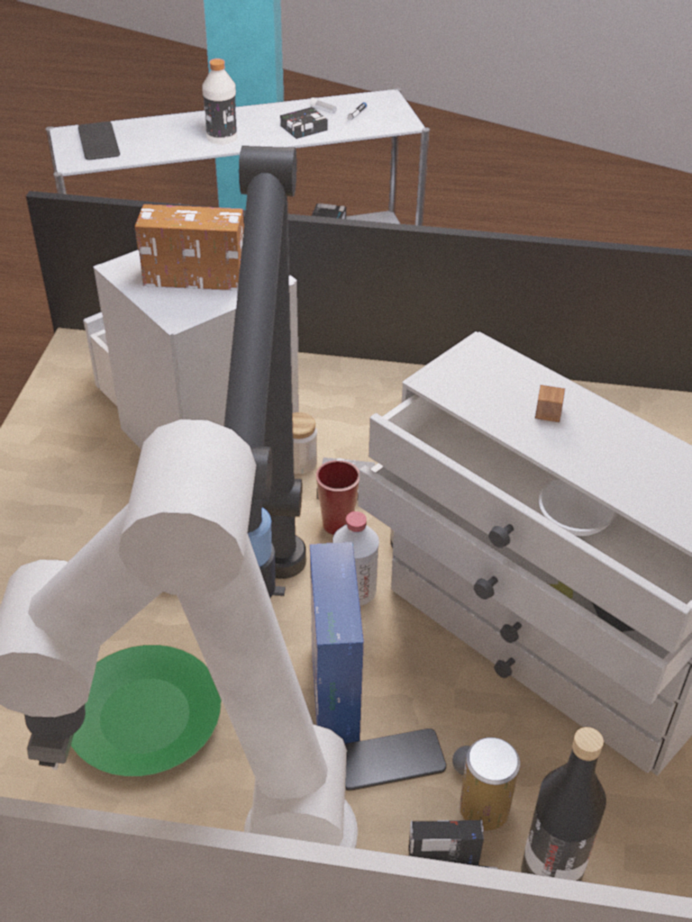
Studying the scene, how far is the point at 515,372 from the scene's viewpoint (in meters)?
1.489

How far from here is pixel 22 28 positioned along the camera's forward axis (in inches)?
206.47

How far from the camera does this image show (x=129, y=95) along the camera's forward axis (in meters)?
4.734

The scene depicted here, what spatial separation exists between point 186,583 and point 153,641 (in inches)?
27.51

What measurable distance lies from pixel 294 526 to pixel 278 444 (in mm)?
180

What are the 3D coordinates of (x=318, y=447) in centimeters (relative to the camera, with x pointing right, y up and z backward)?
(-4.9, 2.5, -198.3)

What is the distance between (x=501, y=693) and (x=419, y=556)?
0.748 ft

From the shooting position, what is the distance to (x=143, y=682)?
1.604 meters

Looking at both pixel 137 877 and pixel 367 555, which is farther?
pixel 367 555

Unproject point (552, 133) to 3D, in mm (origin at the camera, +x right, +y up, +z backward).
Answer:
(832, 1318, -4489)

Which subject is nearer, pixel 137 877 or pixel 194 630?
pixel 194 630

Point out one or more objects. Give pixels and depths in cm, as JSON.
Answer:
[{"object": "plate", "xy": [147, 710], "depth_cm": 157.0}, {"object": "bottle", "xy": [567, 814], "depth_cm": 124.7}]

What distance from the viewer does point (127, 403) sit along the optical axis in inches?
75.93

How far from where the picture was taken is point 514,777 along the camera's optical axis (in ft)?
4.499

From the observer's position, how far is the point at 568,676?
153.0 centimetres

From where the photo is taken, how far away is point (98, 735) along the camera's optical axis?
1.537 m

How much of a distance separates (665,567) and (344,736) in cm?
49.6

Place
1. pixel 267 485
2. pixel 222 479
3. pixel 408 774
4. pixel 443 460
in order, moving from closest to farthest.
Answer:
pixel 222 479, pixel 267 485, pixel 443 460, pixel 408 774
